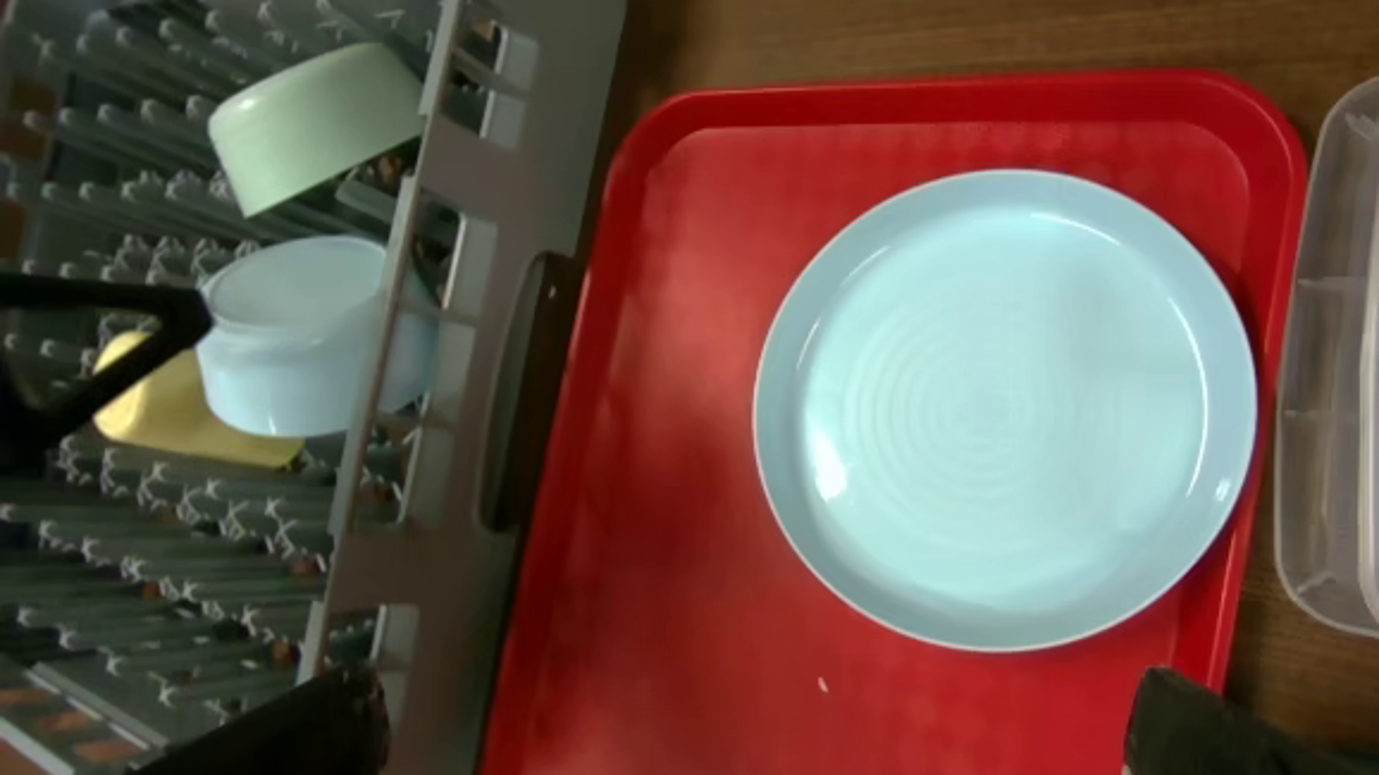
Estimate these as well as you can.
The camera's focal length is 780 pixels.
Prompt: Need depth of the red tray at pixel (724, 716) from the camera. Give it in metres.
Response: 0.341 m, roughly.

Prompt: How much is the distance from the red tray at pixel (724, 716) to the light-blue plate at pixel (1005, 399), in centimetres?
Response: 18.3 cm or so.

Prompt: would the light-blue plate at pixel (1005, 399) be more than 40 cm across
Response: No

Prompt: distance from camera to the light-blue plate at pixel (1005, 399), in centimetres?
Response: Estimated at 30.6 cm.

